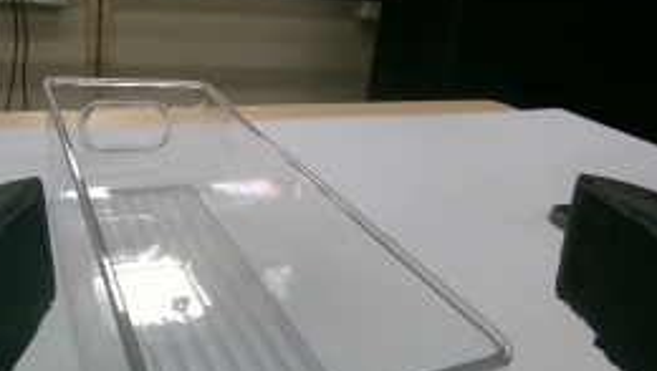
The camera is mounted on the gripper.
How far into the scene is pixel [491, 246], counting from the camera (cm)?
37.6
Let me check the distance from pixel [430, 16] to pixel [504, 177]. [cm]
119.3
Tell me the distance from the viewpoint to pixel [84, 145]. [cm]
32.1
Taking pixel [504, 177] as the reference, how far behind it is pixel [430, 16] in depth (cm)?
108.7
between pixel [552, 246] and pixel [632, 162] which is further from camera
pixel [632, 162]
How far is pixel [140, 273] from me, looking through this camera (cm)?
26.8
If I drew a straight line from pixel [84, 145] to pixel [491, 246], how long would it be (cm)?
26.8
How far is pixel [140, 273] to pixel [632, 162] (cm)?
52.3
